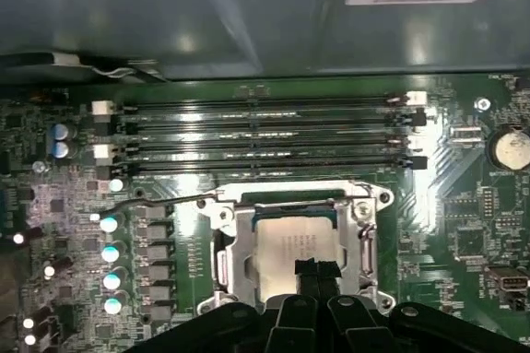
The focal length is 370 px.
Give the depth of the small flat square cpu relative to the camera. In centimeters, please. 18.3 cm
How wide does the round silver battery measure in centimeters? 2.0 cm
